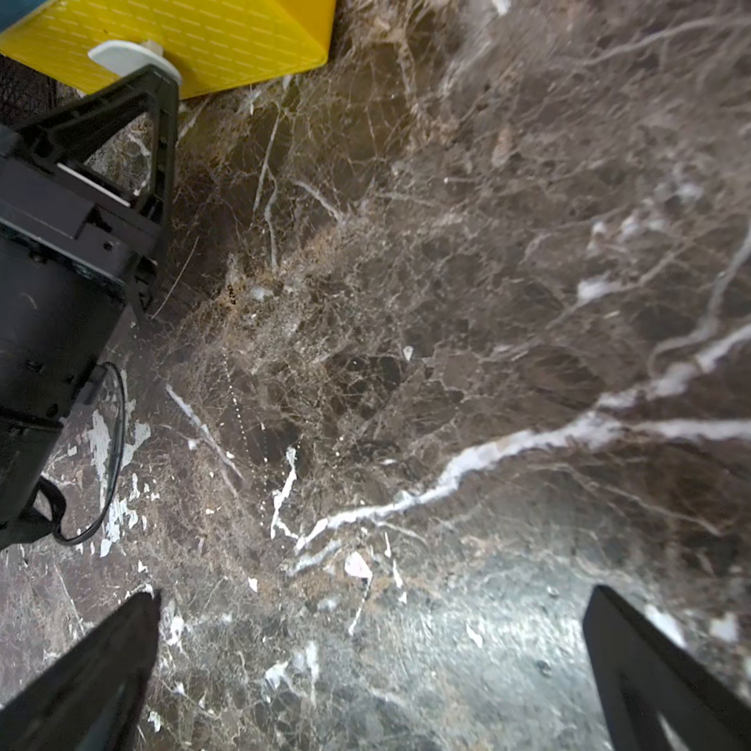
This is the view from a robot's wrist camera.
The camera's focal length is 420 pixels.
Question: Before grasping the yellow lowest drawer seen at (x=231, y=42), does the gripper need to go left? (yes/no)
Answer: yes

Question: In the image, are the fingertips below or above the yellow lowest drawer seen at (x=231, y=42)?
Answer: below

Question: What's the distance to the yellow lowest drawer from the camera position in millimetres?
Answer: roughly 184 millimetres

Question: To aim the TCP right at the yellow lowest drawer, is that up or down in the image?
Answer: up

